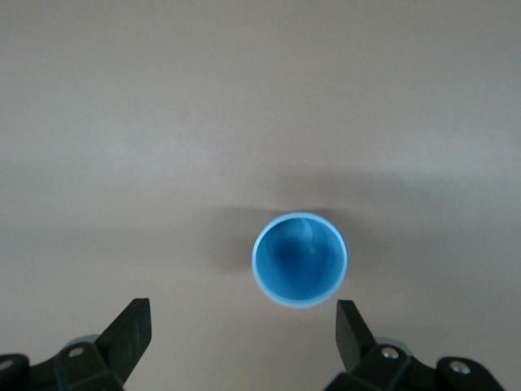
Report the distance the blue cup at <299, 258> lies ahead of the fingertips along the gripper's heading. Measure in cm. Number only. 20.1
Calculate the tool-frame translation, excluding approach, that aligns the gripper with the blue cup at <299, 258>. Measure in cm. right: 5.2 and down: 2.5
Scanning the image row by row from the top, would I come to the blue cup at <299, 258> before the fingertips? Yes
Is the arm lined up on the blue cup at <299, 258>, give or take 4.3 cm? No
